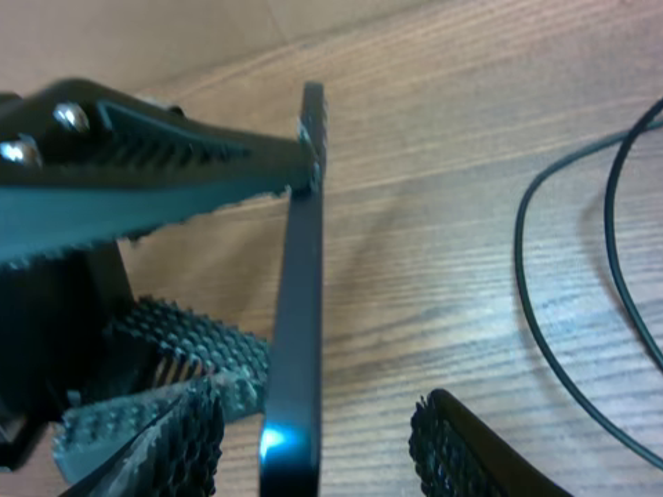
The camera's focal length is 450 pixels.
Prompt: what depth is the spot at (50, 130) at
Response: Around 10.3 cm.

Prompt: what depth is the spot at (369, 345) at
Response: Around 29.4 cm.

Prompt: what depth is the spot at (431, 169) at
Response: Around 32.1 cm.

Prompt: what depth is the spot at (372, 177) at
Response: Around 33.6 cm.

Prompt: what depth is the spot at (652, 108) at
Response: Around 26.7 cm.

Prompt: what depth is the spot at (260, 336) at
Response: Around 32.2 cm.

